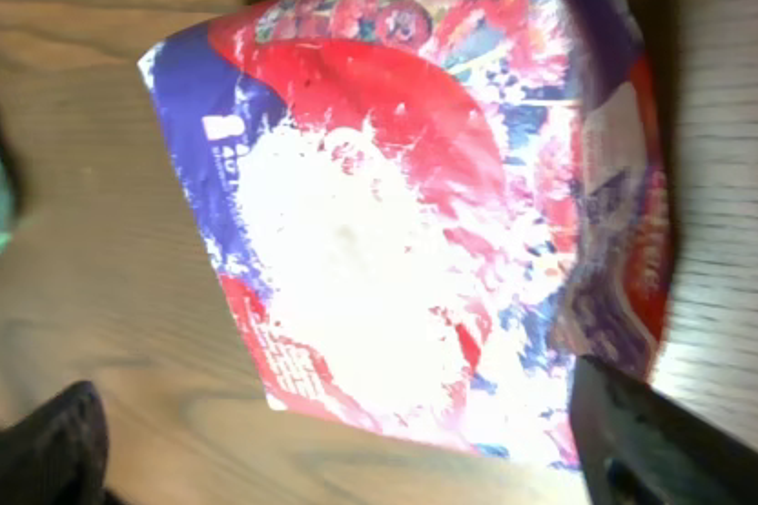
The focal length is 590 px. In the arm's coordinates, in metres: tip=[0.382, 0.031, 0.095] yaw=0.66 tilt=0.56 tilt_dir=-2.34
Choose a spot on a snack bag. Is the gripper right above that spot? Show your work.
Snack bag: pixel (434, 185)
Spot straight below the gripper: (440, 262)
Gap right in the image ≈ -0.003 m
Gap up in the image ≈ 0.019 m
Image right, in the arm's axes = (cos(yaw), sin(yaw)) = (cos(0.66), sin(0.66)) = (0.790, 0.613)
Image up, in the arm's axes = (-sin(yaw), cos(yaw)) = (-0.613, 0.790)
Move = gap right × image right + gap up × image up = -0.003 × (0.790, 0.613) + 0.019 × (-0.613, 0.790) = (-0.014, 0.013) m
Target = tip + move = (0.382, 0.031) + (-0.014, 0.013) = (0.368, 0.044) m
Length of the move = √((-0.014)² + 0.013²) = 0.019 m
Lined up (within 0.02 m)? 0.019 < 0.02, so yes
